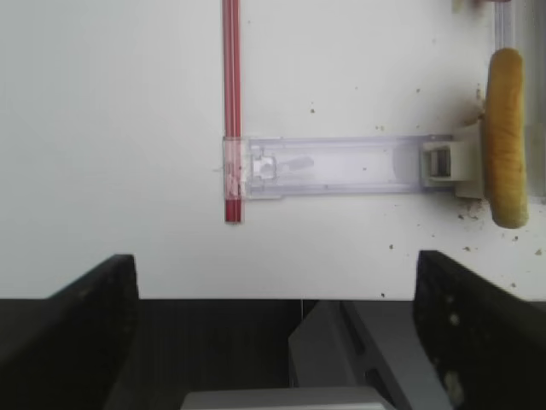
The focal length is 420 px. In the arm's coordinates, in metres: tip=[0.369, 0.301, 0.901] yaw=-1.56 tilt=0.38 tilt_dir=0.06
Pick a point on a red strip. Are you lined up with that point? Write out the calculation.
Red strip: pixel (235, 202)
Where the gripper would land: (278, 230)
Gap right in the picture ≈ -0.026 m
Gap up in the picture ≈ 0.017 m
Picture right, in the arm's axes = (cos(yaw), sin(yaw)) = (cos(-1.56), sin(-1.56)) = (0.011, -1.000)
Picture up, in the arm's axes = (-sin(yaw), cos(yaw)) = (1.000, 0.011)
Move = gap right · picture right + gap up · picture up = -0.026 · (0.011, -1.000) + 0.017 · (1.000, 0.011) = (0.017, 0.026) m
Target = tip + move = (0.369, 0.301) + (0.017, 0.026) = (0.386, 0.327) m
Length of the move = √(0.017² + 0.026²) = 0.031 m
Lined up (within 0.02 m)? 0.031 ≥ 0.02, so no
